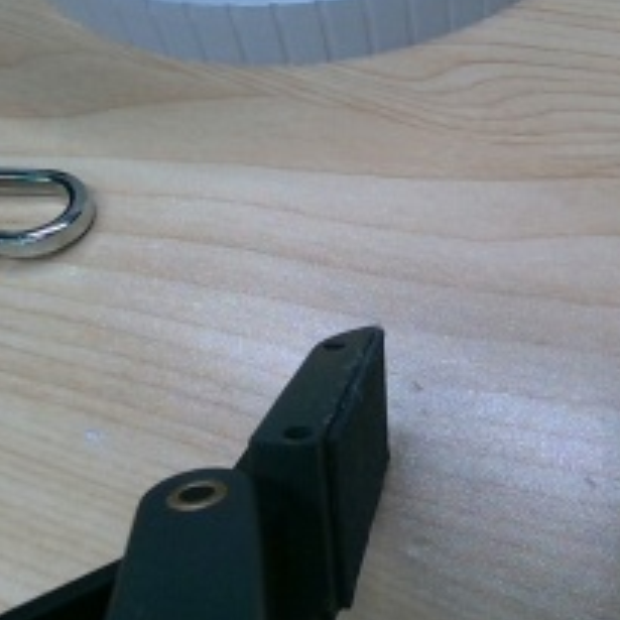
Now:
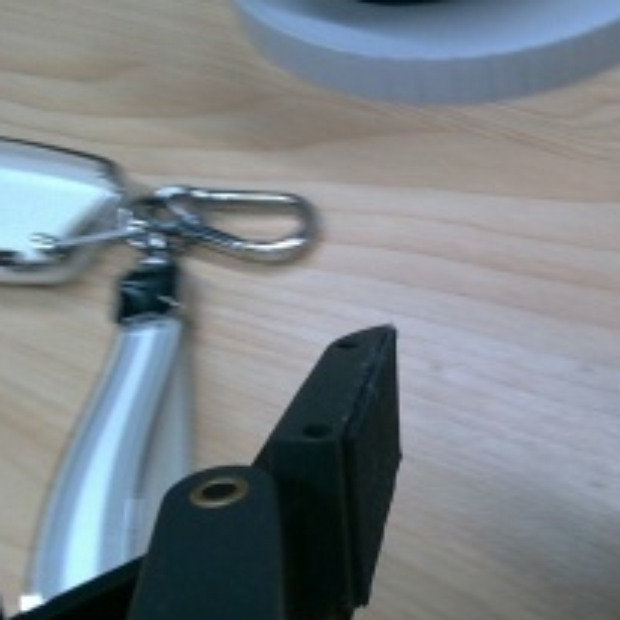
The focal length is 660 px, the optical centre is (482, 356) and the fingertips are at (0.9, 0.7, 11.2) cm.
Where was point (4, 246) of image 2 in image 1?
out of view
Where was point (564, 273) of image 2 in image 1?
[397, 267]
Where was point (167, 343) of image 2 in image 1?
out of view
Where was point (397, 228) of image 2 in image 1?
[195, 213]
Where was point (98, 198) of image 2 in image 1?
out of view
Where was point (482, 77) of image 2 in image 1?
[312, 30]
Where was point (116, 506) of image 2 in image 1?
out of view
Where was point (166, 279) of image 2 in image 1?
out of view
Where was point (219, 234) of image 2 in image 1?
out of view
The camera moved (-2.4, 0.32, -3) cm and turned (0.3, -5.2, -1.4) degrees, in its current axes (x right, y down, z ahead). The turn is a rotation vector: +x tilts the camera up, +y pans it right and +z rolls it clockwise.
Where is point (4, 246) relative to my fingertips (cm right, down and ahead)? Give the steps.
In image 1: out of view, so can't triangulate
Depth ≈ 16.1 cm
Right of the camera = (x − centre x) × depth / focal length = (4 − 482) × 16.1 / 660 = -11.7 cm
Down from the camera = (y − centre y) × depth / focal length = (246 − 356) × 16.1 / 660 = -2.7 cm
From the fingertips = (right, down, depth) − fingertips = (-11.7, -2.7, 16.1) − (0.9, 0.7, 11.2) = (-12.6, -3.4, 4.9) cm
Would closing now pinch that exact spot? no
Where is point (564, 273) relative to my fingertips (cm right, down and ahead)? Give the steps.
In image 1: (397, 267)
Lens distortion: small
Without the rotation = (397, 267) rotated by (-0.3, 5.2, 1.4) degrees = (460, 270)
Disparity in x = 460 − 564 = -104 px
Pixels from centre = 460 − 482 = -22 px
Depth = (focal length × move right − pixels from centre × move ahead) / disparity = (660 × (-2.4) − (-22) × (-3)) / (-104) = (-1584 − 66) / (-104) = -1650 / (-104) = 15.9 cm
Right of the camera = (x − centre x) × depth / focal length = (564 − 482) × 15.9 / 660 = 2.0 cm
Down from the camera = (y − centre y) × depth / focal length = (273 − 356) × 15.9 / 660 = -2.0 cm
From the fingertips = (right, down, depth) − fingertips = (2.0, -2.0, 15.9) − (0.9, 0.7, 11.2) = (1.1, -2.7, 4.7) cm
Would closing now pinch that exact spot? no
